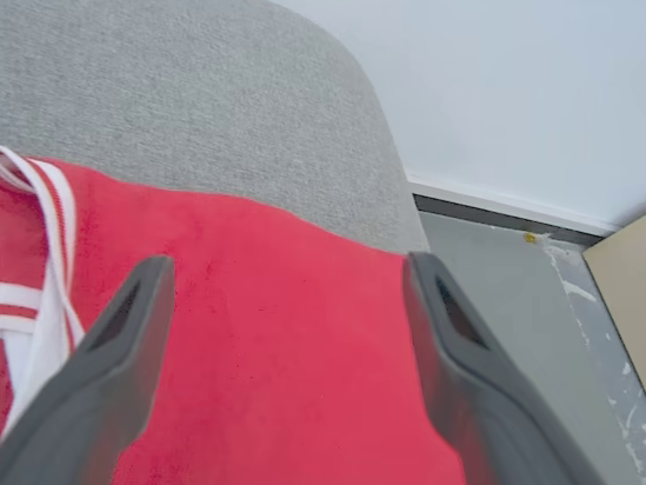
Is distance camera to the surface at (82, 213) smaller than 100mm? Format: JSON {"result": false}
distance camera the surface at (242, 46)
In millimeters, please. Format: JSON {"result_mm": 353}
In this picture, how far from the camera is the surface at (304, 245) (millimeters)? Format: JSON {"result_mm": 239}
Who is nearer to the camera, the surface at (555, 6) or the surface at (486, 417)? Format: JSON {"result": "surface at (486, 417)"}
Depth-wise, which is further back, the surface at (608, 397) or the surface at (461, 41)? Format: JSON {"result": "surface at (608, 397)"}
